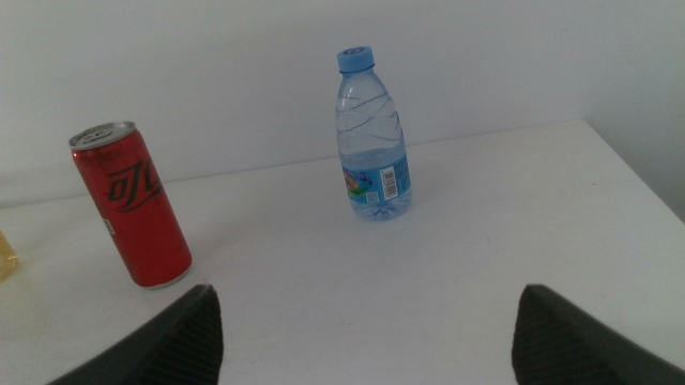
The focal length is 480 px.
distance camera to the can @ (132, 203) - 41.1 cm
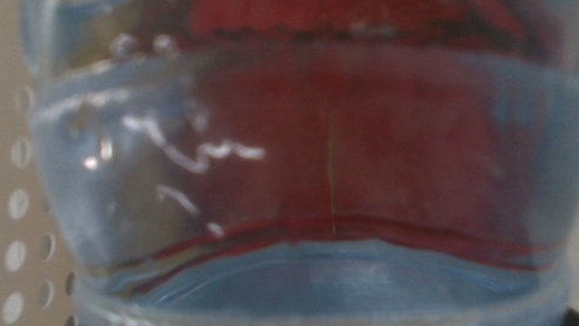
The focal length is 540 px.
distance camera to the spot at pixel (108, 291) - 19.6 cm
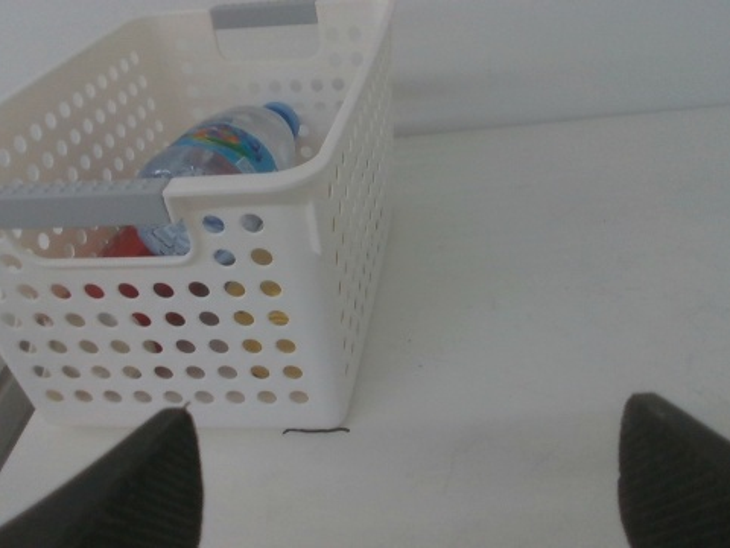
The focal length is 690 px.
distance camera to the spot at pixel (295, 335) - 29.3 cm
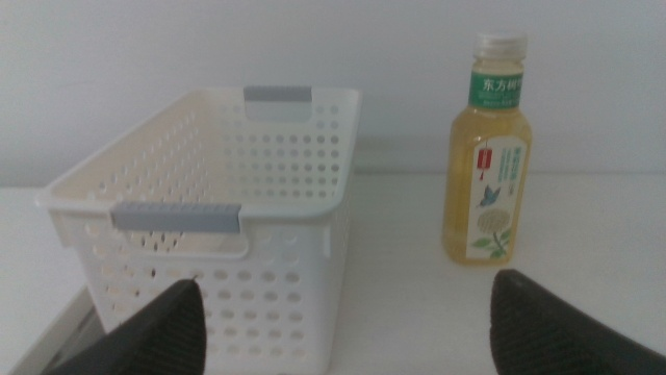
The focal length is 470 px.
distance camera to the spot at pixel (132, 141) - 38.3 cm
